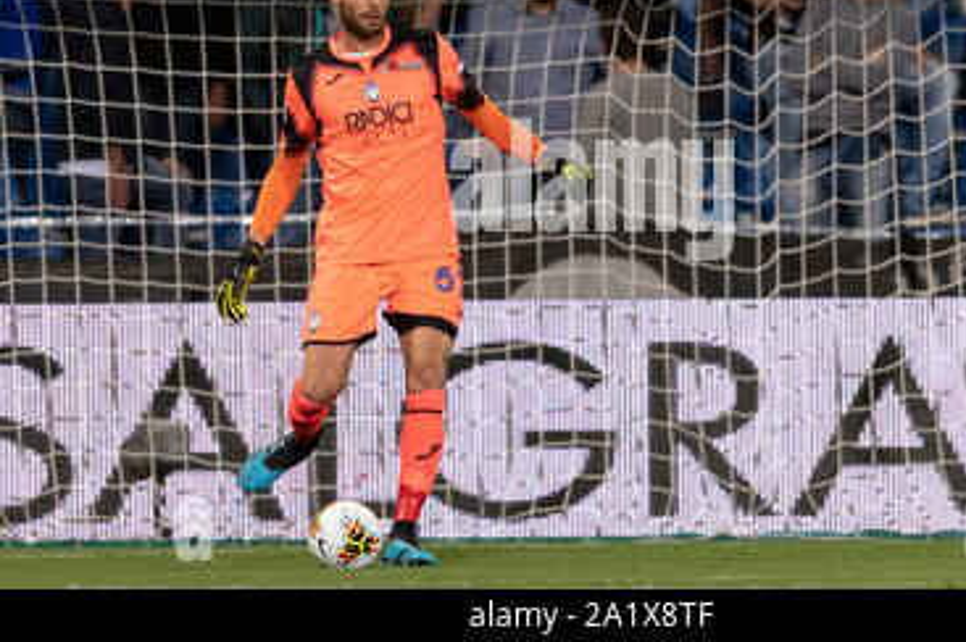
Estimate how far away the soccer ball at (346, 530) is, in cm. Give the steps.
Edges: (308, 535), (385, 535)
Real span ≈ 21.6 cm
Apparent span = 385 − 308 = 77 px
Focal length ≈ 4440 px
Depth = focal length × real span ÷ apparent span = 4440 × 21.6 ÷ 77 = 1245.5 cm
